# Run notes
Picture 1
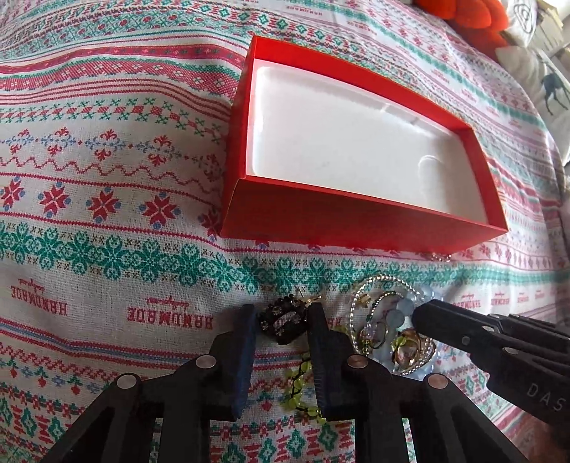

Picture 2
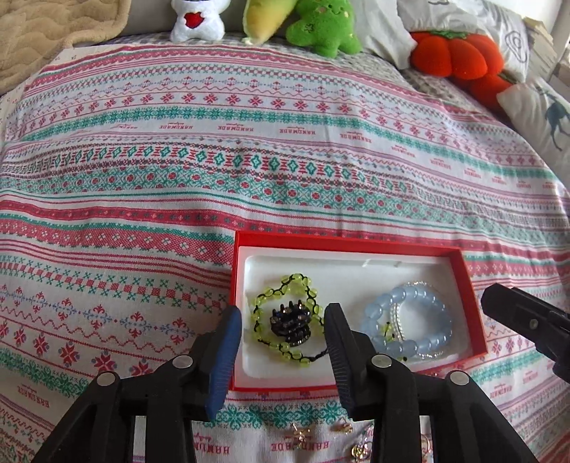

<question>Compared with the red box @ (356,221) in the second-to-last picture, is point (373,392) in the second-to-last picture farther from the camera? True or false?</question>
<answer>false</answer>
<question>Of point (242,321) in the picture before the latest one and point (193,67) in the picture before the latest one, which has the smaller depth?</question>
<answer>Point (242,321) in the picture before the latest one, I think.</answer>
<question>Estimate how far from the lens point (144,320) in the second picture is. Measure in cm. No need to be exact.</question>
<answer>It's 16 centimeters away.</answer>
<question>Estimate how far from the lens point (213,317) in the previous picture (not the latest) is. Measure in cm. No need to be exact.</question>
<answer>It's roughly 11 centimeters from the lens.</answer>
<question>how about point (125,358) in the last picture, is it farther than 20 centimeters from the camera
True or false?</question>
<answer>false</answer>
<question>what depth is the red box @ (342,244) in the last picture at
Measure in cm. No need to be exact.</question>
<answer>The red box @ (342,244) in the last picture sits about 17 centimeters away.</answer>
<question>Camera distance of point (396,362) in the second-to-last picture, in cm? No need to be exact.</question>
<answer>Close to 14 centimeters.</answer>
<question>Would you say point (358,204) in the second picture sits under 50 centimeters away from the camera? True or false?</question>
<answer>true</answer>
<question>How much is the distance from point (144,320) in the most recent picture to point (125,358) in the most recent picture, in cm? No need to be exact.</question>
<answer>My estimate is 3 centimeters.</answer>
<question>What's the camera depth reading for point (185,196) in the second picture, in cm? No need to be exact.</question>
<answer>I'd say 22 centimeters.</answer>
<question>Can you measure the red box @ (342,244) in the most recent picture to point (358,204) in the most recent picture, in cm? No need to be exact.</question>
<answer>Close to 9 centimeters.</answer>
